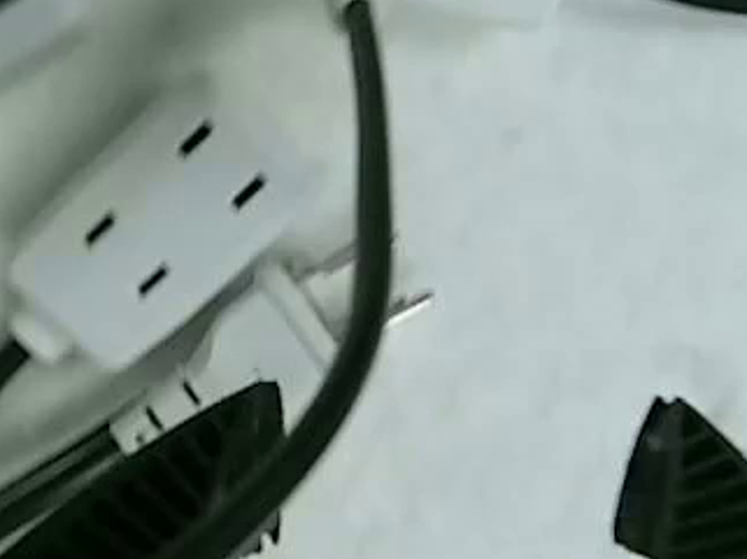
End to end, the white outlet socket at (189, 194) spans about 57 millimeters.
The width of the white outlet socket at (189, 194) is 30 millimeters.
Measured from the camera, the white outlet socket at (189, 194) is 179 millimeters away.
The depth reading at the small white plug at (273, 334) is 197 millimeters.
